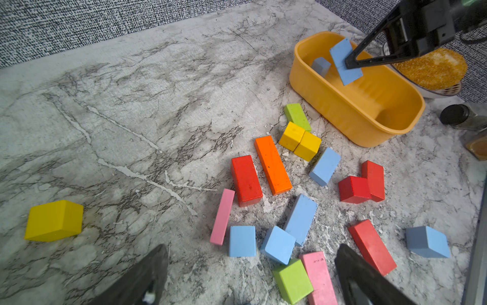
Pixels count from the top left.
Prompt: Select right or left: where is the yellow cube at (54, 220) relative to the red block at (376, 254) in the photo?
1) right
2) left
Response: 2

Prompt: The yellow cube at (54, 220): which way does the small blue block at (242, 233) have to move to get there, right or left?
1) right
2) left
Response: 2

Prompt: Pretend the robot grabs the blue cube at (427, 240) and brings it to the yellow cube at (54, 220). Does the gripper carry it left or right in the frame?
1) right
2) left
Response: 2

Prompt: With the gripper camera view in mind, would the small blue block at (242, 233) be wider than 0.04m?
1) No
2) Yes
Response: 1

